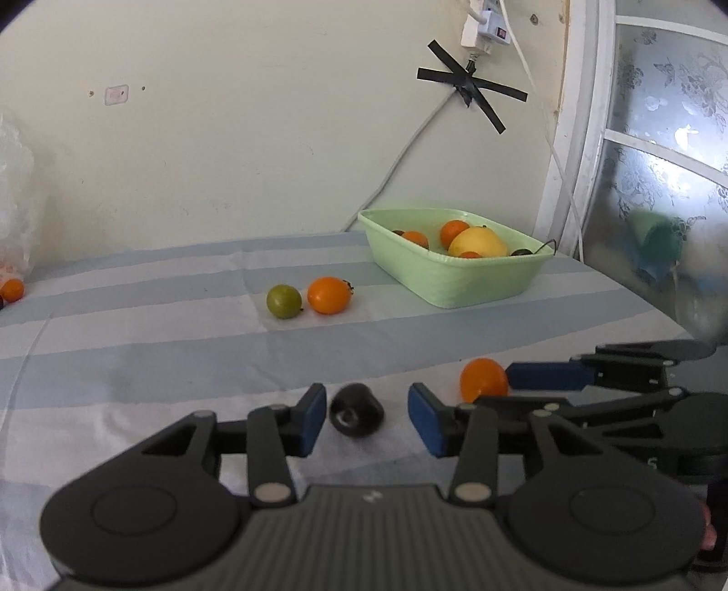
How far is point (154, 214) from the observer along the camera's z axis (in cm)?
36.9

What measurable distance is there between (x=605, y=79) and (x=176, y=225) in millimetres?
803

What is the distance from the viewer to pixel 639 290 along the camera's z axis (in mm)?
507

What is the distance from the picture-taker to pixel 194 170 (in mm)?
366

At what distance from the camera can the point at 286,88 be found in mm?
355

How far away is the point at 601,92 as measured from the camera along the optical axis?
44.6cm

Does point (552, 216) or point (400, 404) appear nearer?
point (400, 404)

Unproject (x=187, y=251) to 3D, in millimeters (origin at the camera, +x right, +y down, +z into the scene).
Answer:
(-237, -78, 382)

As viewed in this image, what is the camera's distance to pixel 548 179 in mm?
595

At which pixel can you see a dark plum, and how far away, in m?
(358, 410), 0.160 m

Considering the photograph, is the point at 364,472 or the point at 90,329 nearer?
the point at 364,472

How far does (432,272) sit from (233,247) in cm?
25.9

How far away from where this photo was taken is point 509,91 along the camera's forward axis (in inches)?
18.29

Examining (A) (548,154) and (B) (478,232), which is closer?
(B) (478,232)

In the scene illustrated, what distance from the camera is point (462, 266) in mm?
256

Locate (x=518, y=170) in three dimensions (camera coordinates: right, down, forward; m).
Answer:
(0.280, -0.272, 0.566)

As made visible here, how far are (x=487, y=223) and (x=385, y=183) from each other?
16.8 cm

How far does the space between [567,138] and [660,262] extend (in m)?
0.301
